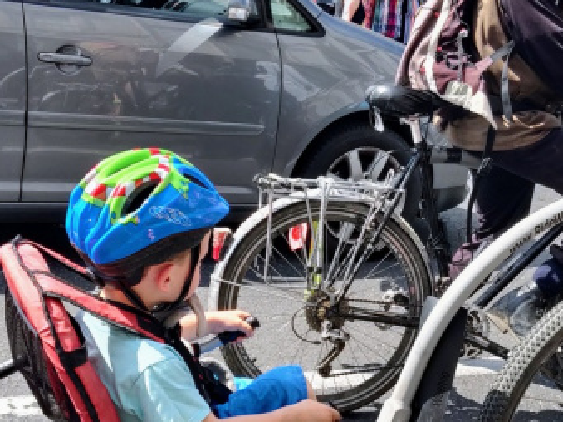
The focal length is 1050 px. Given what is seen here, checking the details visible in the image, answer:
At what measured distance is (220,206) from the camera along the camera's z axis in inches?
83.9

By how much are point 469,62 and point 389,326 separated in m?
0.91

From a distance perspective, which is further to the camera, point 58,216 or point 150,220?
point 58,216

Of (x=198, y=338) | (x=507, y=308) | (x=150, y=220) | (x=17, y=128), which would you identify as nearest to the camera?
(x=150, y=220)

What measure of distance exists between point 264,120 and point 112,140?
0.75m

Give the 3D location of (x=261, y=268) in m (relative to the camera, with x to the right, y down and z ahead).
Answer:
(-0.07, 0.20, 3.58)

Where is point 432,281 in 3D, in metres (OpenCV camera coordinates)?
(0.51, 0.24, 3.53)

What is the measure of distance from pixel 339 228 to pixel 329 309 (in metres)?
0.28

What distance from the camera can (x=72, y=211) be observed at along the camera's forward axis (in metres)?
2.12

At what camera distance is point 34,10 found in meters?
4.63

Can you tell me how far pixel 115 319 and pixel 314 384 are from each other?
1.61 metres

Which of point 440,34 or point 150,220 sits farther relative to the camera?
point 440,34

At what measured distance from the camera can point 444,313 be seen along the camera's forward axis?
94.8 inches

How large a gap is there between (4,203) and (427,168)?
2107 millimetres

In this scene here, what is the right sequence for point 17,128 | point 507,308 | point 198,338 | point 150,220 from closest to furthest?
point 150,220 → point 198,338 → point 507,308 → point 17,128

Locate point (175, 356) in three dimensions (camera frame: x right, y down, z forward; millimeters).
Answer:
(-209, 286, 2044)

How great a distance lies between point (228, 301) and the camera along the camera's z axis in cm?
354

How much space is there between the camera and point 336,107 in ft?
17.0

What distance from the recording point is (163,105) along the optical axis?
486 cm

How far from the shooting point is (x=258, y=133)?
507cm

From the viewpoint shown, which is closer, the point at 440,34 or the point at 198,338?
the point at 198,338

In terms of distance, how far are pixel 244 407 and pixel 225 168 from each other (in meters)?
2.92

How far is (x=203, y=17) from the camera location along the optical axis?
4.98 m
